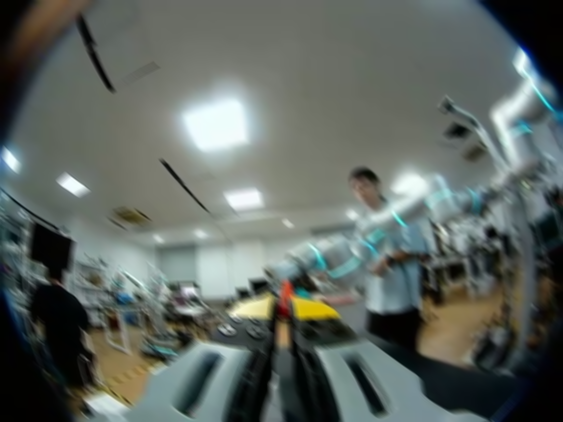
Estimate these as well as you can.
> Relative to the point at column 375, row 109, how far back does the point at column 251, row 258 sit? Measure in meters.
3.26 m.
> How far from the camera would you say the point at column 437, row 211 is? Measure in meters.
0.49 m.
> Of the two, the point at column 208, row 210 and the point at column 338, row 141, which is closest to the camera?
The point at column 338, row 141.
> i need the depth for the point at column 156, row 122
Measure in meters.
1.41 m.
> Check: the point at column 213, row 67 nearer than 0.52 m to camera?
No.
